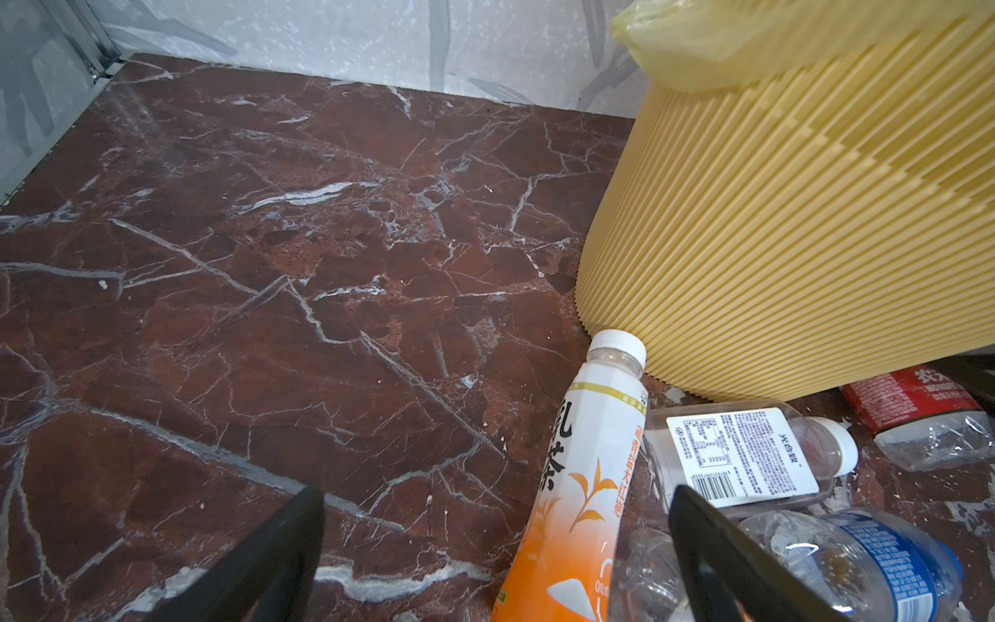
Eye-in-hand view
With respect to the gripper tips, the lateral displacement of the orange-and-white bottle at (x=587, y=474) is 2.1 inches to the right.
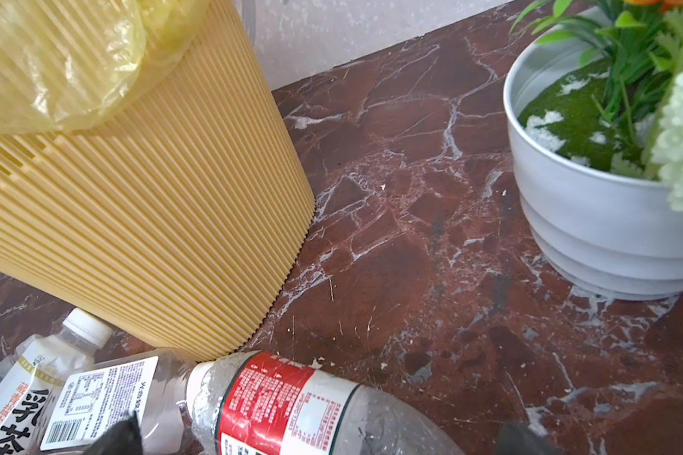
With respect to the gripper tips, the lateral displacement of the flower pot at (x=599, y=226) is 5.1 inches to the right.
